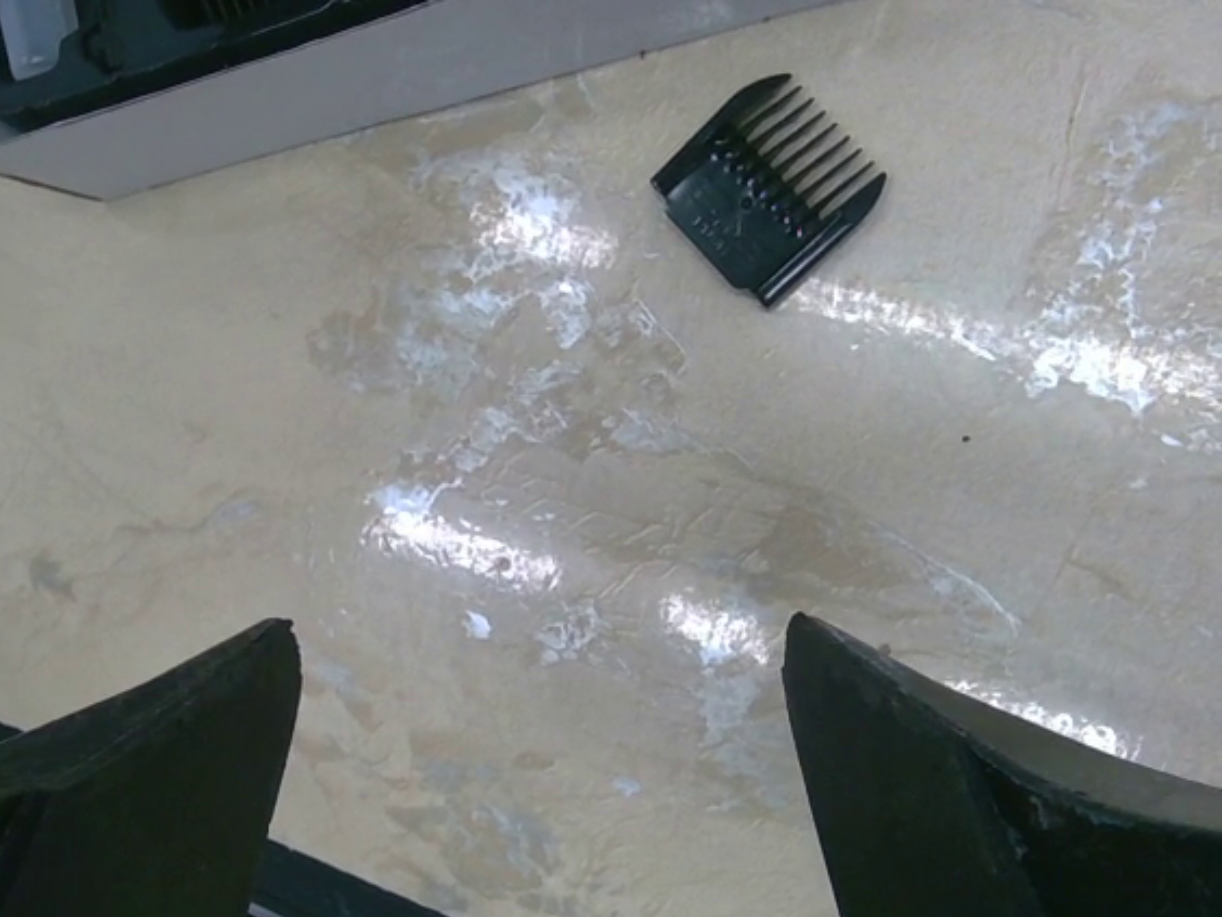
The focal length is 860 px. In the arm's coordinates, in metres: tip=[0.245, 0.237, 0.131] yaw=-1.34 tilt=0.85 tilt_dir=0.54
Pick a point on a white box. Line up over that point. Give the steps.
White box: at (449, 53)
Where the gripper would land: (666, 563)
Error right in the picture ≈ -0.053 m
Error up in the picture ≈ 0.141 m
Picture right, in the arm's axes = (cos(yaw), sin(yaw)) = (cos(-1.34), sin(-1.34)) = (0.229, -0.973)
Picture up, in the arm's axes = (-sin(yaw), cos(yaw)) = (0.973, 0.229)
Move = error right * picture right + error up * picture up = -0.053 * (0.229, -0.973) + 0.141 * (0.973, 0.229) = (0.125, 0.084) m
Target = tip + move = (0.245, 0.237) + (0.125, 0.084) = (0.370, 0.321) m
Length of the move = sqrt(0.125^2 + 0.084^2) = 0.151 m
Already lined up (within 0.02 m)? 0.151 >= 0.02, so no
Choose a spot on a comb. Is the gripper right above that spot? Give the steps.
Comb: at (768, 189)
Where the gripper would land: (666, 563)
Error right in the picture ≈ 0.029 m
Error up in the picture ≈ 0.105 m
Picture right, in the arm's axes = (cos(yaw), sin(yaw)) = (cos(-1.34), sin(-1.34)) = (0.229, -0.973)
Picture up, in the arm's axes = (-sin(yaw), cos(yaw)) = (0.973, 0.229)
Move = error right * picture right + error up * picture up = 0.029 * (0.229, -0.973) + 0.105 * (0.973, 0.229) = (0.109, -0.004) m
Target = tip + move = (0.245, 0.237) + (0.109, -0.004) = (0.354, 0.233) m
Length of the move = sqrt(0.109^2 + (-0.004)^2) = 0.109 m
Lined up (within 0.02 m)? 0.109 >= 0.02, so no
